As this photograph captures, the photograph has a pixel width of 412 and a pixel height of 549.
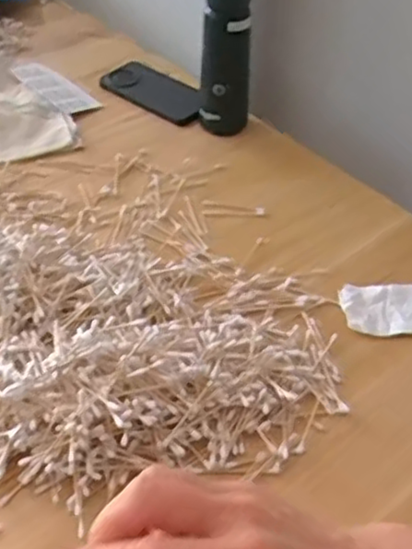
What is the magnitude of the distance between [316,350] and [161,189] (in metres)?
0.270

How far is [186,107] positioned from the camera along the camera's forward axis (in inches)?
34.21

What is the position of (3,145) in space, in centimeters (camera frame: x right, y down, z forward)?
(-24.1, -15.4, 83.1)

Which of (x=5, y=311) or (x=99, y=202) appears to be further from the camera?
(x=99, y=202)

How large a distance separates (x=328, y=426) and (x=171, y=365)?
140 millimetres

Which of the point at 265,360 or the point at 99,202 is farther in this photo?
the point at 99,202

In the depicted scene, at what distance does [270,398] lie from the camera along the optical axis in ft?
1.913

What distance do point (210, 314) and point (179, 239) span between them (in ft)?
0.372

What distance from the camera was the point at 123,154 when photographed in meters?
0.826

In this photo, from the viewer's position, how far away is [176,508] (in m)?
0.288

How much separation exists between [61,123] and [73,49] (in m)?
0.184

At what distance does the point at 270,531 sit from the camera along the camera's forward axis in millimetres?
290

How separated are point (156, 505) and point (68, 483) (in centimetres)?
27.1

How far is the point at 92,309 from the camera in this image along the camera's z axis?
2.105 ft

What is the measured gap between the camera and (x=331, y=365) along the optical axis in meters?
0.618

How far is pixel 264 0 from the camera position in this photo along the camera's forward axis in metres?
0.894

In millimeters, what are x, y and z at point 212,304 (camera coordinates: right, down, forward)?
(6, 29, 664)

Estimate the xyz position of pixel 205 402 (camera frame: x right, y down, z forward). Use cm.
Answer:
(-0.1, 10.5, 56.9)

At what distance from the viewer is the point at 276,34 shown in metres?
0.907

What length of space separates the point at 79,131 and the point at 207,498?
2.113ft
